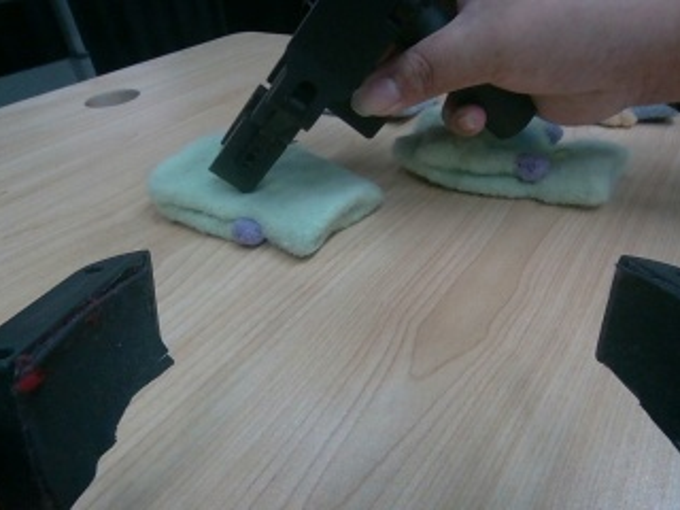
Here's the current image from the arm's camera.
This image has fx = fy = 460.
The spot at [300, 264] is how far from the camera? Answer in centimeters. 21.0 centimeters.
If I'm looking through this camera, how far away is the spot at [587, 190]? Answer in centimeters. 22.5 centimeters.
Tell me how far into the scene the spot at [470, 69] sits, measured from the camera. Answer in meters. 0.189 meters.
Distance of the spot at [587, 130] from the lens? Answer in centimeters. 29.9 centimeters.
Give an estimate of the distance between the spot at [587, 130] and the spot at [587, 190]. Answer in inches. 3.8 inches.
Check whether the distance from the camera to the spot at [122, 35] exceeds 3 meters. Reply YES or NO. NO.
